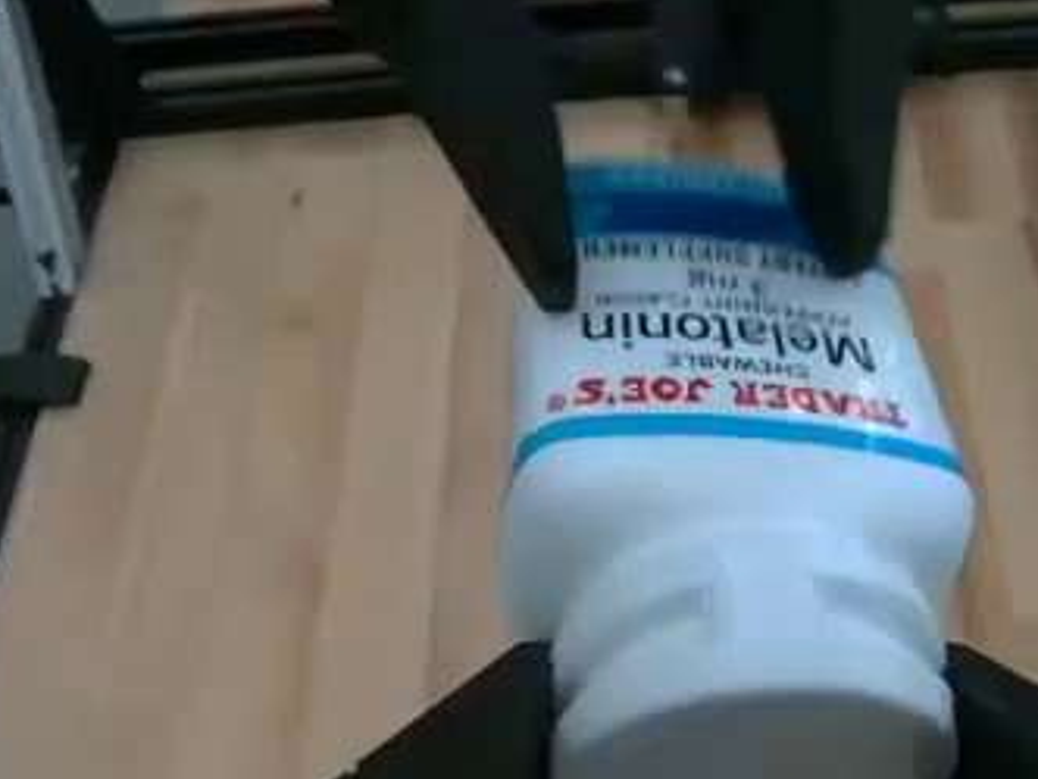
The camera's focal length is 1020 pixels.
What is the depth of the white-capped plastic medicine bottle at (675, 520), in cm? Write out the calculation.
Actual span ≈ 4.5 cm
Endpoints: (508, 510), (963, 539)
Span in the image = √((963 - 508)² + (539 - 510)²) = 456 px
Distance from the camera = focal length · actual span / span in the image = 1020 · 4.5 / 456 = 10.1 cm
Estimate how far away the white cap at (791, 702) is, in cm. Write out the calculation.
Actual span ≈ 3.4 cm
Endpoints: (567, 702), (952, 702)
Span in the image = 952 - 567 = 385 px
Distance from the camera = focal length · actual span / span in the image = 1020 · 3.4 / 385 = 9.0 cm
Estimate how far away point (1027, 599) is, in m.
0.398
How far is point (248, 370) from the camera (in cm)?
47.6
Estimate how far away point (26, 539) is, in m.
0.442
